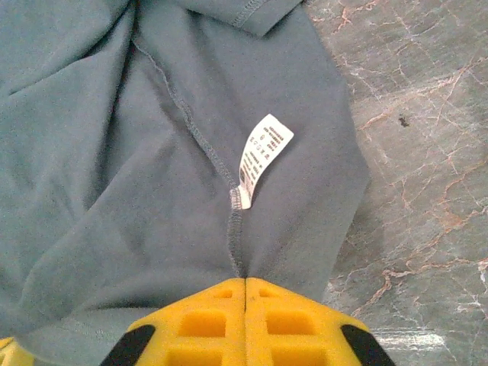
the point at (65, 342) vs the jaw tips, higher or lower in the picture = lower
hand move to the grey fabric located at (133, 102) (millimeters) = left by 86; up by 28; forward by 157
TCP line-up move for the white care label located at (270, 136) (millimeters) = right by 14; up by 17
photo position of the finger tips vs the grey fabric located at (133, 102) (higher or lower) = lower
